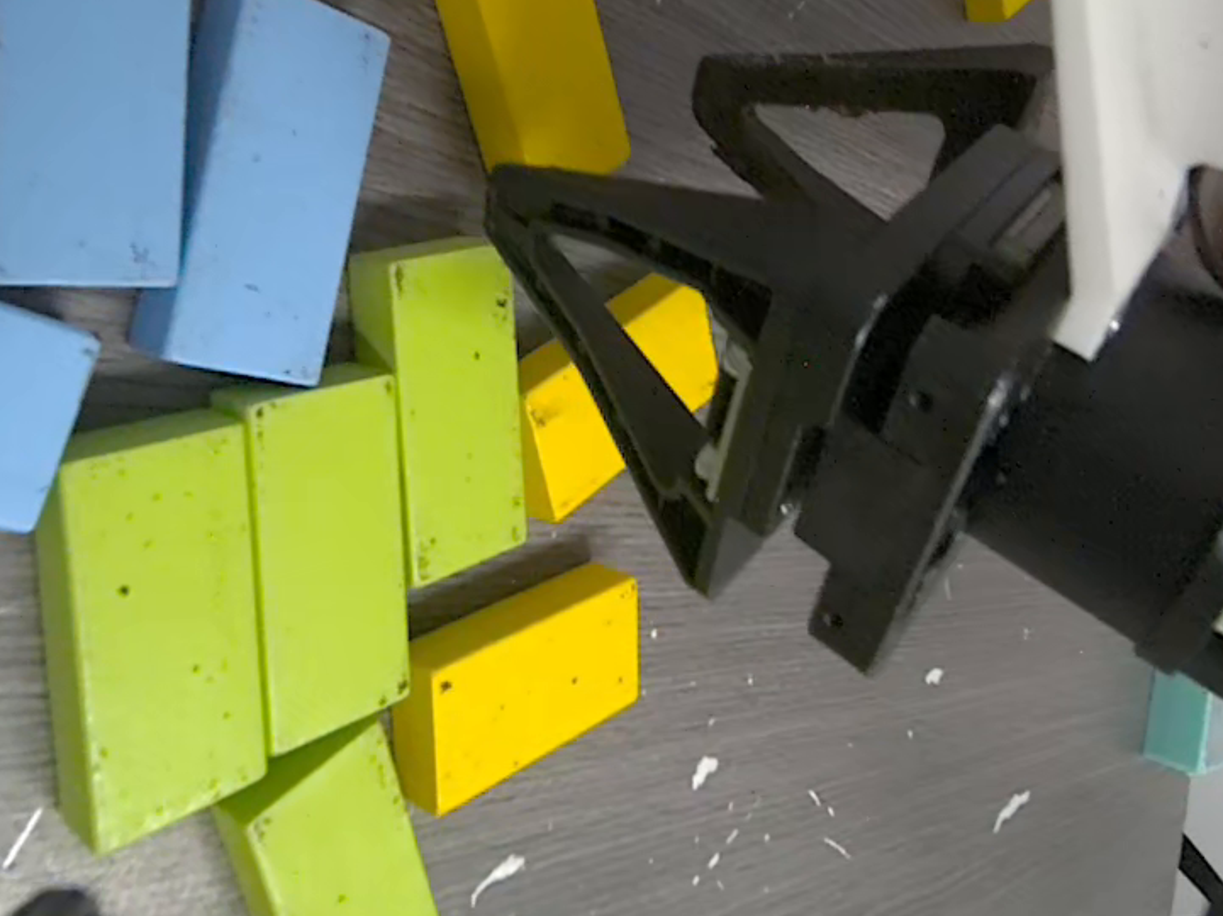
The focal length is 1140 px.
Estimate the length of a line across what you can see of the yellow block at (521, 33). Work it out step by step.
True span ≈ 3.3 cm
Edge pixels: (450, 53), (597, 12)
Span in the image = √((597 − 450)² + (53 − 12)²) = 153 px
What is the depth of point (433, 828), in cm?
24.8
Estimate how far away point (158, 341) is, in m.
0.18
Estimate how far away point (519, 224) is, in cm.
20.9
